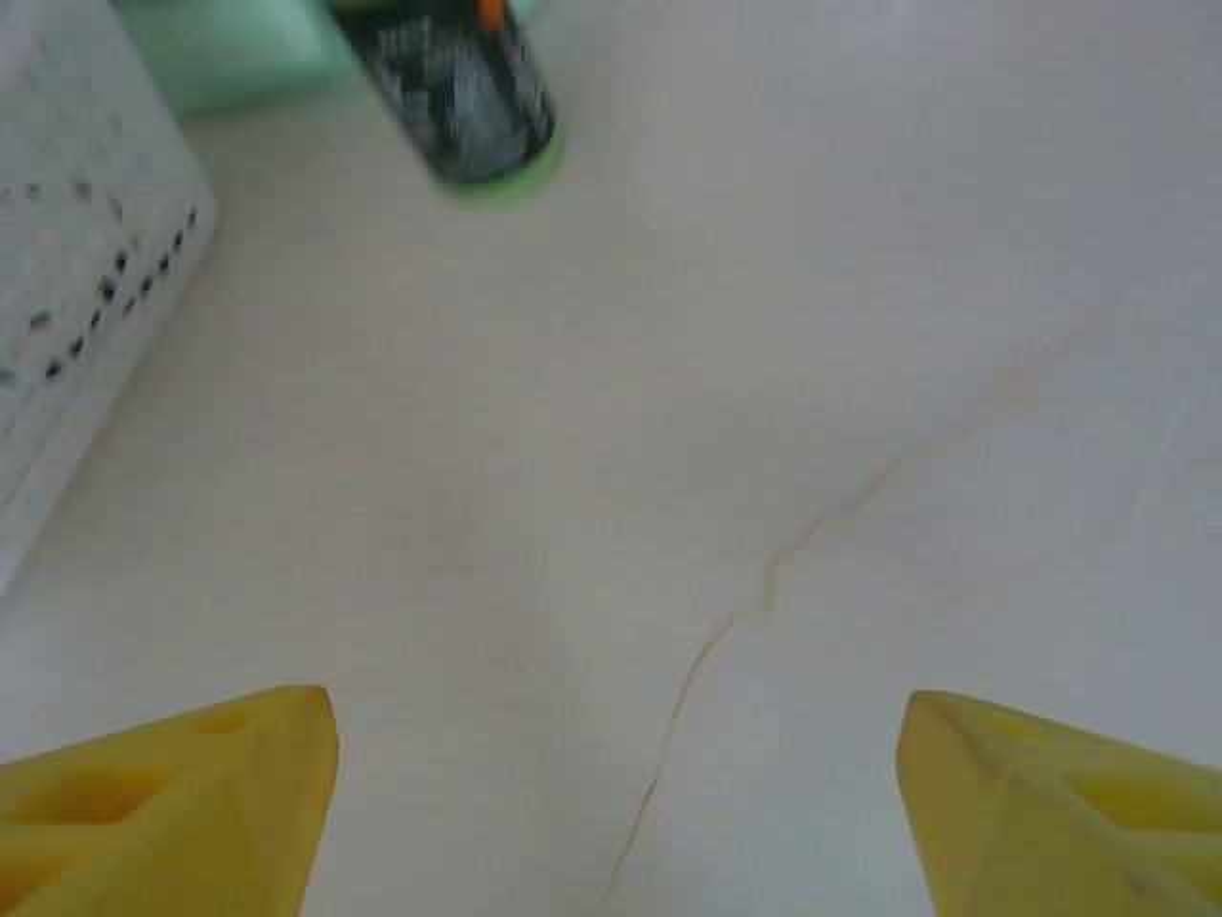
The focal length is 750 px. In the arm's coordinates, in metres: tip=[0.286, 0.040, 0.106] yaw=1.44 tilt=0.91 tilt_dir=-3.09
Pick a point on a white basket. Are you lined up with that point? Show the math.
White basket: pixel (107, 205)
Spot straight below the gripper: (708, 757)
Gap right in the image ≈ -0.180 m
Gap up in the image ≈ 0.165 m
Image right, in the arm's axes = (cos(yaw), sin(yaw)) = (cos(1.44), sin(1.44)) = (0.130, 0.991)
Image up, in the arm's axes = (-sin(yaw), cos(yaw)) = (-0.991, 0.130)
Move = gap right × image right + gap up × image up = -0.180 × (0.130, 0.991) + 0.165 × (-0.991, 0.130) = (-0.187, -0.157) m
Goal = tip + move = (0.286, 0.040) + (-0.187, -0.157) = (0.099, -0.117) m
Distance to move = √((-0.187)² + (-0.157)²) = 0.244 m
Lined up (within 0.02 m)? 0.244 ≥ 0.02, so no
